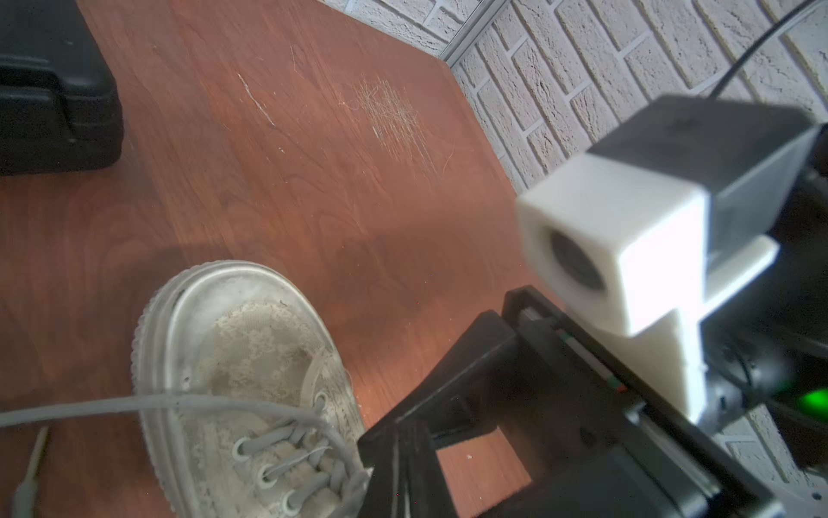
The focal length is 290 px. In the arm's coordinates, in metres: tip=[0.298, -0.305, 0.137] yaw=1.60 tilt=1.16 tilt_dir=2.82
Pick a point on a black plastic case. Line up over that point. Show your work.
Black plastic case: at (70, 101)
Going straight down, the gripper lands at: (323, 442)
Error right in the image ≈ -0.141 m
Error up in the image ≈ 0.120 m
Image right, in the arm's axes = (cos(yaw), sin(yaw)) = (cos(1.60), sin(1.60)) = (-0.029, 1.000)
Image up, in the arm's axes = (-sin(yaw), cos(yaw)) = (-1.000, -0.029)
Move = error right * image right + error up * image up = -0.141 * (-0.029, 1.000) + 0.120 * (-1.000, -0.029) = (-0.116, -0.144) m
Target = tip + move = (0.298, -0.305) + (-0.116, -0.144) = (0.182, -0.449) m
Distance to move = sqrt((-0.116)^2 + (-0.144)^2) = 0.185 m
Lined up before moving (within 0.02 m)? 0.185 >= 0.02, so no
